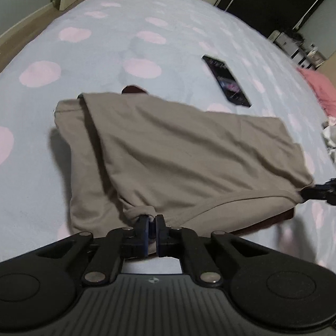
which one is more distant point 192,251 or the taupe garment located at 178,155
The taupe garment located at 178,155, I'd say.
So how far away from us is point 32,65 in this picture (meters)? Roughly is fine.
Depth: 0.24 m.
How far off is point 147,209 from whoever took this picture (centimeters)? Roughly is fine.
16 cm from the camera.
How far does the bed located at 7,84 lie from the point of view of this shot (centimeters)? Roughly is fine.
Somewhere near 21 cm.
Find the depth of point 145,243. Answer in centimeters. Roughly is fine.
That's 10 cm.
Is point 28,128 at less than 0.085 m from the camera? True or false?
false
